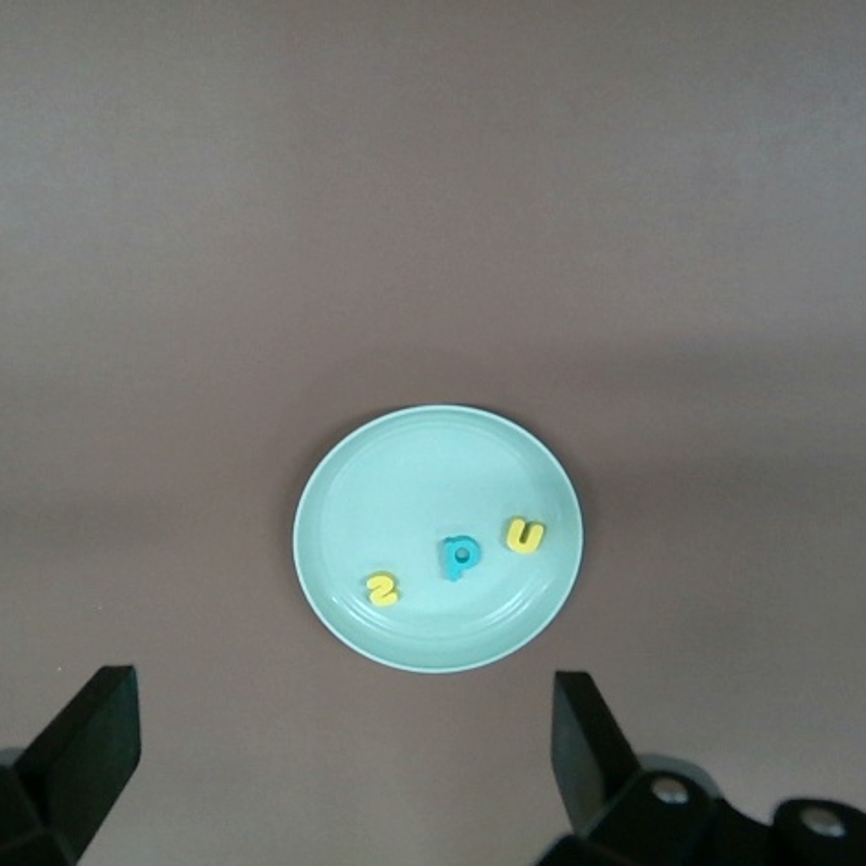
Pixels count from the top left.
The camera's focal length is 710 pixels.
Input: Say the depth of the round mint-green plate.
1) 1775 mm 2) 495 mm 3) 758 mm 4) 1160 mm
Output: 2)
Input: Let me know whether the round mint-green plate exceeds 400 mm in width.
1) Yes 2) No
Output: 2)
